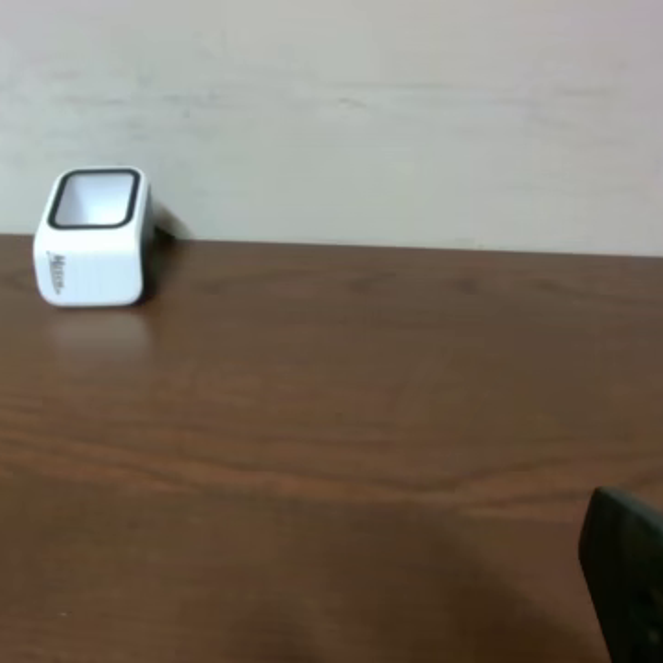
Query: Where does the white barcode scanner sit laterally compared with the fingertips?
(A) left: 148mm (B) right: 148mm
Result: A
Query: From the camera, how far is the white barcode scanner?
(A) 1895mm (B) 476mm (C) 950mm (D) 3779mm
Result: B
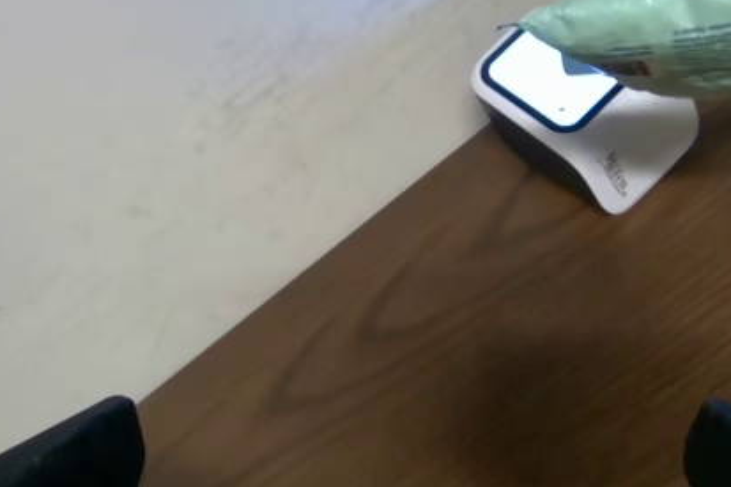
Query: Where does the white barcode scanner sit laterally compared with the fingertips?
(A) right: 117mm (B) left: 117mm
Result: A
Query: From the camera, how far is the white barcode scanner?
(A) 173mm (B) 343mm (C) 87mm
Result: B
